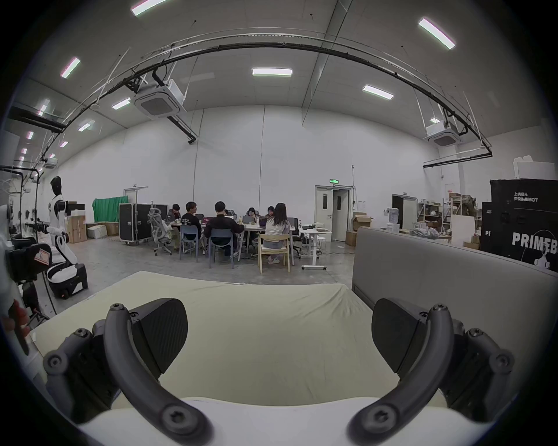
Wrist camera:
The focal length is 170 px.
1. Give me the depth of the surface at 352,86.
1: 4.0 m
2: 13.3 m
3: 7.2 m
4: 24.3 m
1
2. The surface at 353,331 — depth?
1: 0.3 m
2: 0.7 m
2
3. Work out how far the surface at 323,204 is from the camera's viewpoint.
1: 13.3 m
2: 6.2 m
2
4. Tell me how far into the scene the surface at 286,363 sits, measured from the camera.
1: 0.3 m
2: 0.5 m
2
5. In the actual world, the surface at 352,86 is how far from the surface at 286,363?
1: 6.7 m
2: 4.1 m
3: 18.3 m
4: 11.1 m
1
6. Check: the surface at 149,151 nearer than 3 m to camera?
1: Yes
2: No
2
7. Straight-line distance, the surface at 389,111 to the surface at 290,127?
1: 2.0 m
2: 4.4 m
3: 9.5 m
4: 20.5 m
2
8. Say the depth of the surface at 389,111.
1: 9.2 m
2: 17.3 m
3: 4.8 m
3
